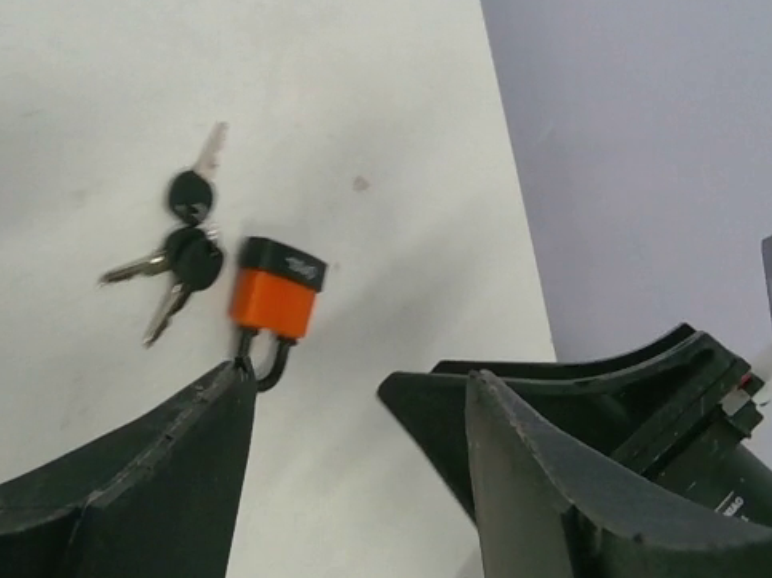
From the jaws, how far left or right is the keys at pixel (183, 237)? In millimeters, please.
81 to the left
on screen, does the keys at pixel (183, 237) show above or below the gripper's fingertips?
Above
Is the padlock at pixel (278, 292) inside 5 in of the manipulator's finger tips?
Nope
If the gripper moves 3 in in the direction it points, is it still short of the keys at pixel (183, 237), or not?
Yep
